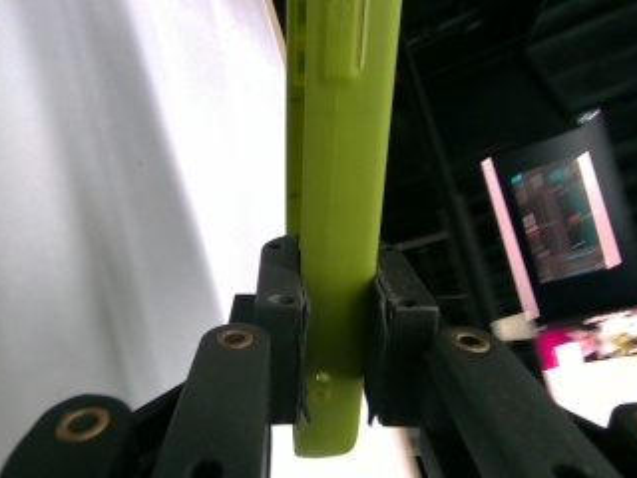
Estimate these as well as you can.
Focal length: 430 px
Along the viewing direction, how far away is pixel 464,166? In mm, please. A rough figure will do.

approximately 1268 millimetres

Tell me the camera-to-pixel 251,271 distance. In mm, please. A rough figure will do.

approximately 252 millimetres

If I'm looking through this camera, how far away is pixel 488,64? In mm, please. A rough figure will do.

approximately 1228 millimetres

